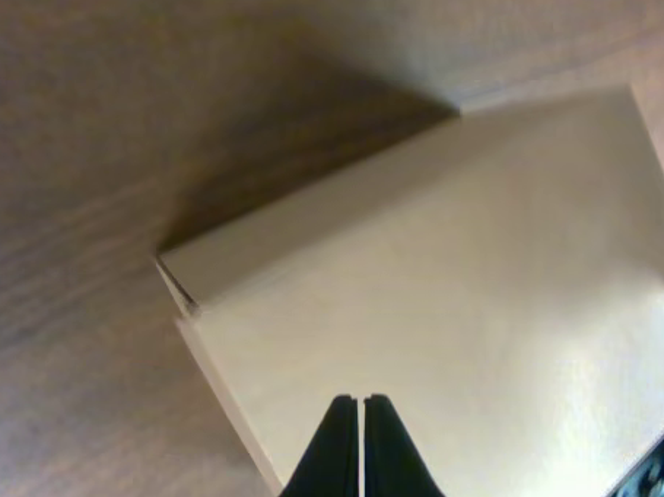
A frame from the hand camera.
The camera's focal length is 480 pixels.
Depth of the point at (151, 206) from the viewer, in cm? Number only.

21.3

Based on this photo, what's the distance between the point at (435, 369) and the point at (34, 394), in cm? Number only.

16.7

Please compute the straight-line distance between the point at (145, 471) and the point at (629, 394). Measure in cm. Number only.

22.0

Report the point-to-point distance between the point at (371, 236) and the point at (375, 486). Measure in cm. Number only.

9.1

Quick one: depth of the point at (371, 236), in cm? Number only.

14.5

